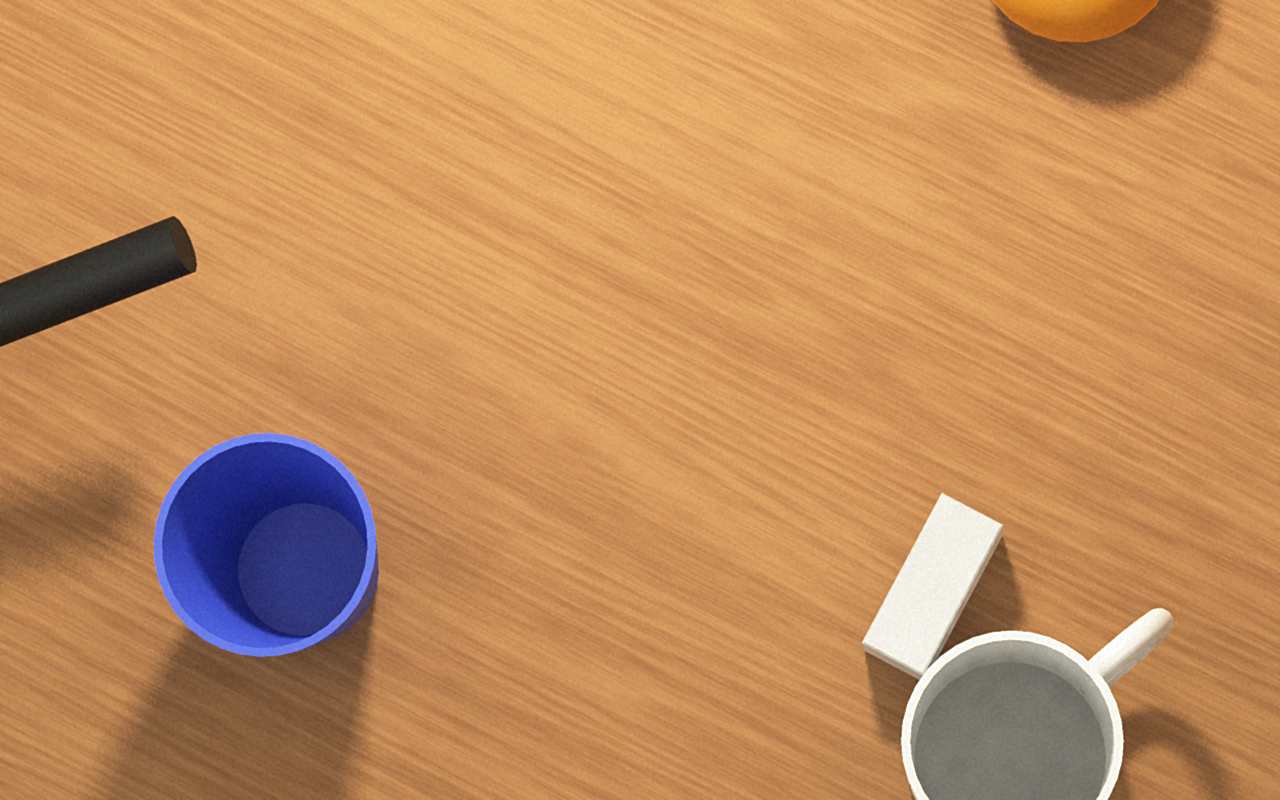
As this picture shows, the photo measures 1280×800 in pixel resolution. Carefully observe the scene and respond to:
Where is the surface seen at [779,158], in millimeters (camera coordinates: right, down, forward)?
(53, -92, 1714)

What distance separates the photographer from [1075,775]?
1671mm

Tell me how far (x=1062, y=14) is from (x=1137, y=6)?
0.094 ft

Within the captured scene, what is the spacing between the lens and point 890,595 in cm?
165.0

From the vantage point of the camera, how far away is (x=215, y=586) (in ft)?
5.477

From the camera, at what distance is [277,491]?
1.684 metres

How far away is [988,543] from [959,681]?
0.060 meters

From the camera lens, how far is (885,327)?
1.702 m

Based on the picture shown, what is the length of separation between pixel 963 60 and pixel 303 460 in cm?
29.9

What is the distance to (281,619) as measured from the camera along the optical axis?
1.701 metres

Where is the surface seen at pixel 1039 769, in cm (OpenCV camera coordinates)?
(14.8, 13.7, 167.2)

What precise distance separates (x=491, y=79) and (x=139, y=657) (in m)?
0.258

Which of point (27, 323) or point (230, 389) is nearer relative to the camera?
point (27, 323)

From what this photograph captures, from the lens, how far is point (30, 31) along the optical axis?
5.715 feet

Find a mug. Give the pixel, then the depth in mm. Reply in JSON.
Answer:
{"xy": [1022, 717], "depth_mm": 1675}

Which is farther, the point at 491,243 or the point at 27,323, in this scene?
the point at 491,243

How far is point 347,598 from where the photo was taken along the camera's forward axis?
1.700m

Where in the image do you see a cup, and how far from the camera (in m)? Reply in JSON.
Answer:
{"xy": [266, 546], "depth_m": 1.705}
